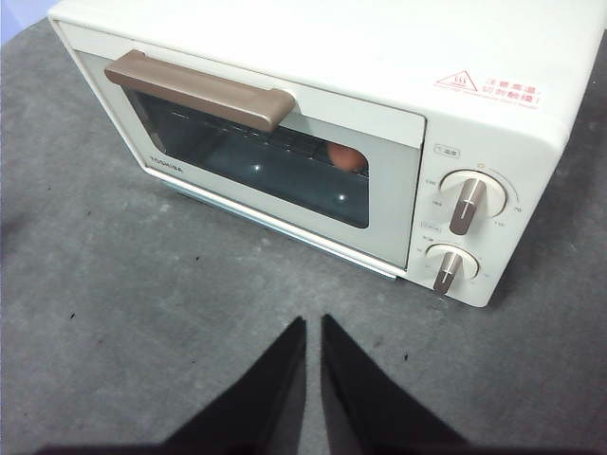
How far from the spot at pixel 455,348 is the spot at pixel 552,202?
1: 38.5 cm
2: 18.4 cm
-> 2
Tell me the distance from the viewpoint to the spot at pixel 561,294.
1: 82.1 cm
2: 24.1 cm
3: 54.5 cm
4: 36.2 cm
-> 4
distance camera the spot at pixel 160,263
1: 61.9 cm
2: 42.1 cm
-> 2
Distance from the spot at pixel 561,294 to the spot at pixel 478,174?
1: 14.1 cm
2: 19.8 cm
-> 2
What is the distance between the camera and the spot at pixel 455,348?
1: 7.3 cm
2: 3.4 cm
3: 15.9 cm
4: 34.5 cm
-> 4
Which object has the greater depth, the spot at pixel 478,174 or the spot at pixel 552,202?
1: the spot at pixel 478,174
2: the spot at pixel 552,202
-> 2
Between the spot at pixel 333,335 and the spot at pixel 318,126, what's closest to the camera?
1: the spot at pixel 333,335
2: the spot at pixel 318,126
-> 1
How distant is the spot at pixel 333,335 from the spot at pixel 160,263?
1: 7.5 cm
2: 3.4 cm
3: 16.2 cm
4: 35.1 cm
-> 4
